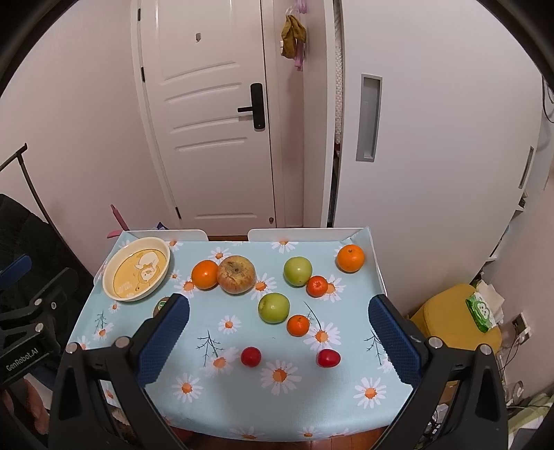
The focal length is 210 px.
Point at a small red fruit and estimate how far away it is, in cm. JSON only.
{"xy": [328, 358], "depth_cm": 26.7}
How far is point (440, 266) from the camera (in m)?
0.68
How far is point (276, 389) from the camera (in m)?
0.26
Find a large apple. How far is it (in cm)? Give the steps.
Position in the image: (297, 272)
Opposite edges: (297, 256), (297, 286)
Span in the image = 286 - 256 = 30 px
Actual span ≈ 5.6 cm
Depth = focal length * actual span / span in the image = 210 * 5.6 / 30 = 39.2 cm
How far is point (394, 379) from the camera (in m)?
0.24
